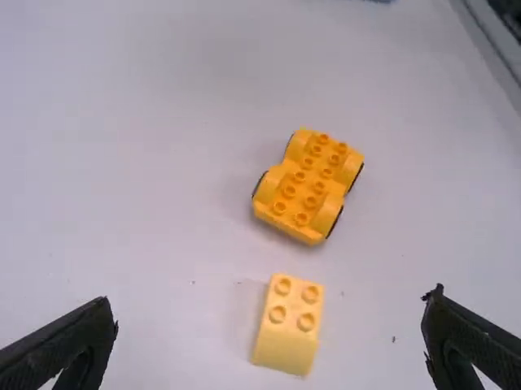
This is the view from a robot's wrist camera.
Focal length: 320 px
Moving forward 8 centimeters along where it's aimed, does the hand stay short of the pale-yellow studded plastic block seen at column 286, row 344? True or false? false
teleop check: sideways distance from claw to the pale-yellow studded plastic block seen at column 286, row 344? right 1 centimeter
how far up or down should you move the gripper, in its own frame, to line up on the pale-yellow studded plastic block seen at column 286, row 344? down 7 centimeters
